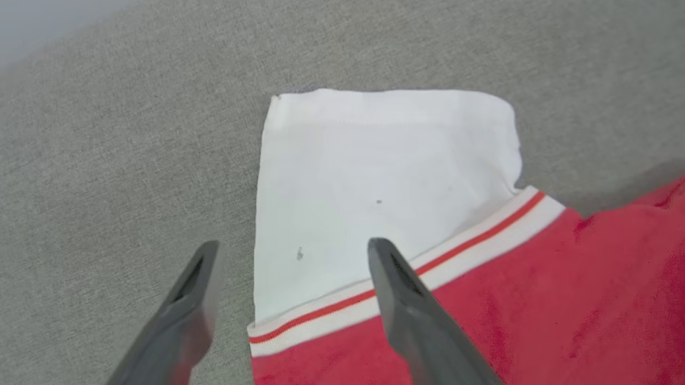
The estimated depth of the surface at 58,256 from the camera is 21 cm.
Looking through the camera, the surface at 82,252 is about 21 cm away.
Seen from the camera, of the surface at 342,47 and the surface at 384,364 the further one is the surface at 342,47.
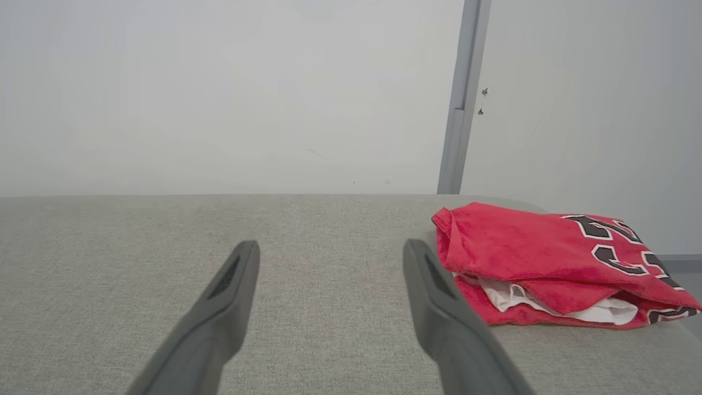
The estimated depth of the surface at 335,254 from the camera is 36 cm.
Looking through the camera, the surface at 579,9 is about 67 cm away.
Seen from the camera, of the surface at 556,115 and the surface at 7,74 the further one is the surface at 556,115.
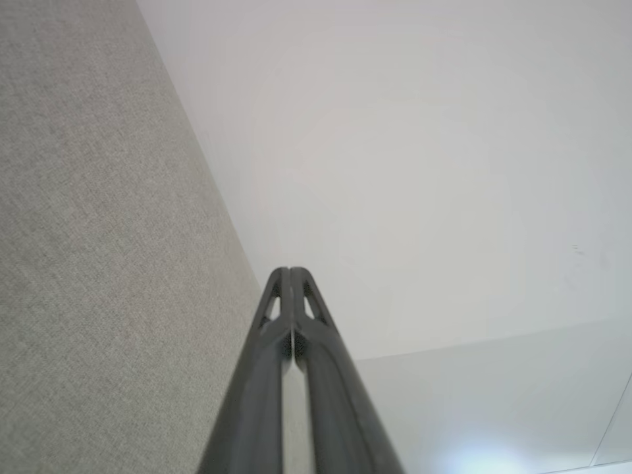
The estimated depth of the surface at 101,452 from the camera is 17 cm.
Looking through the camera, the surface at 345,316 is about 79 cm away.
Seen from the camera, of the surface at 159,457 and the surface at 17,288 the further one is the surface at 159,457.
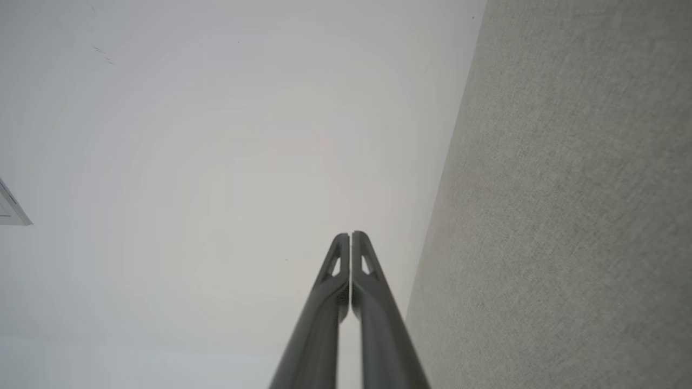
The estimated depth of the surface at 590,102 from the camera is 15 cm.
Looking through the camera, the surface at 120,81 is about 45 cm away.
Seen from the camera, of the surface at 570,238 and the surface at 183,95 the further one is the surface at 183,95.
